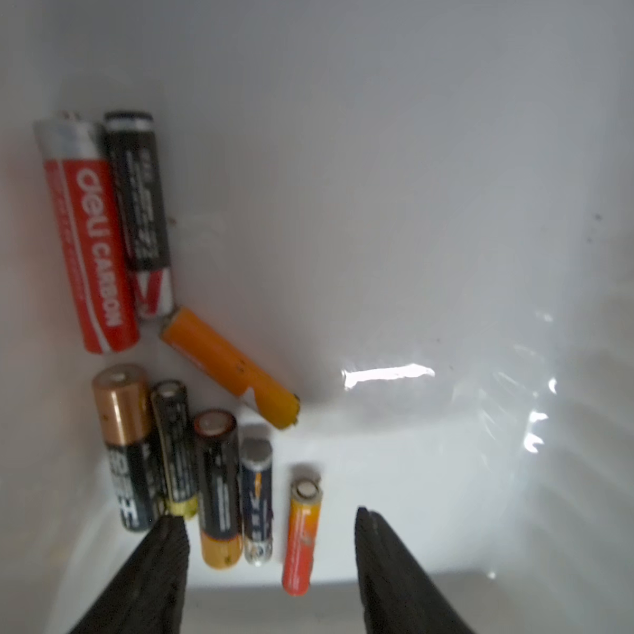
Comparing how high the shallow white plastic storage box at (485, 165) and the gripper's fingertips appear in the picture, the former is higher.
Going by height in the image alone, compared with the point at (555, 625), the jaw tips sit higher.
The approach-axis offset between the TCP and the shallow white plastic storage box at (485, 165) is 3.4 cm.
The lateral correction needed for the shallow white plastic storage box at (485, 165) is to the right.
